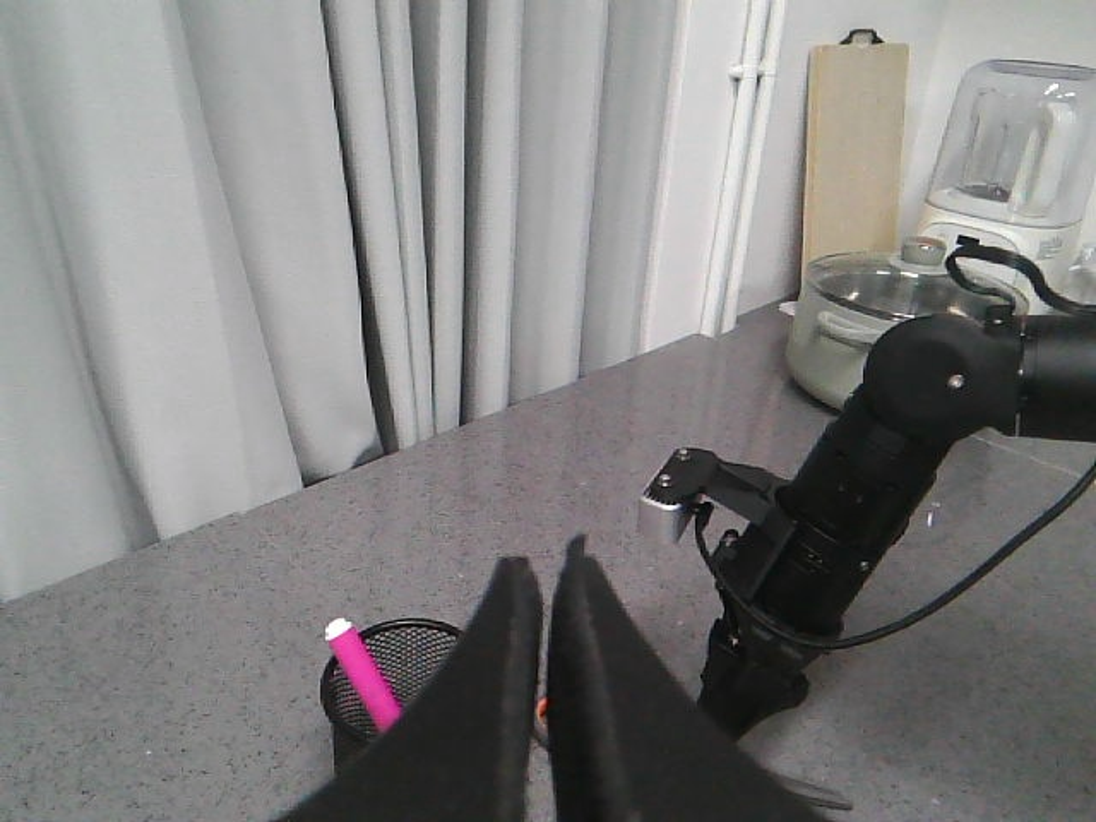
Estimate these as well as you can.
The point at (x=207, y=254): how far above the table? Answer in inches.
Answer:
9.2
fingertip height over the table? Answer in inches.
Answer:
14.1
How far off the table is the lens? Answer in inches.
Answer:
17.3
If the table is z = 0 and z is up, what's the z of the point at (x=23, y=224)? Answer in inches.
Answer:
10.4
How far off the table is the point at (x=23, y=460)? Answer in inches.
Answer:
4.3
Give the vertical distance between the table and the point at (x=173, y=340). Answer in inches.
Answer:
6.7
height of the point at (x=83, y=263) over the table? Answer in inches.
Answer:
9.1
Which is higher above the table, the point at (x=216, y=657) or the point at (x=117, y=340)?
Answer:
point at (x=117, y=340)
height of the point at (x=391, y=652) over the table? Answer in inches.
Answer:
3.2
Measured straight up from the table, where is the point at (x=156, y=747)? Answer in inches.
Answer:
0.0
